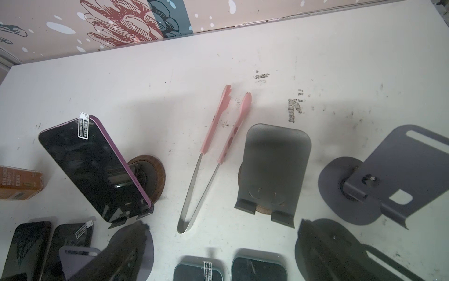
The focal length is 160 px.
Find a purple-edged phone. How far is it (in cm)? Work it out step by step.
Location: (91, 160)
Edge pixels: (64, 123), (127, 218)
Size in pixels = √((127 - 64)² + (218 - 123)²) = 114 px
True size ≈ 14.4 cm
Depth = focal length · true size / size in pixels = 160 · 14.4 / 114 = 20.2 cm
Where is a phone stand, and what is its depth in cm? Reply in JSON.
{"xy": [406, 166], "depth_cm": 14.7}
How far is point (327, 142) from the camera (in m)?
0.25
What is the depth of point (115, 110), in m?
0.36
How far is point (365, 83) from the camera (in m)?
0.28
